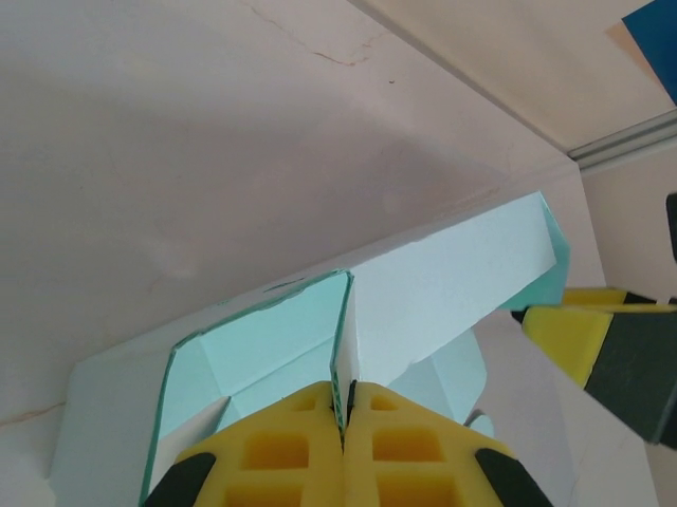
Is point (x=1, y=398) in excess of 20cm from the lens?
nope
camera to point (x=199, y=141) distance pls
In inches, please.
8.1
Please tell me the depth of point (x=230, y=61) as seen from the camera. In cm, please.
23.0
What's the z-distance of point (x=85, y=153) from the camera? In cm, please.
16.8
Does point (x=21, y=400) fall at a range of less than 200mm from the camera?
yep
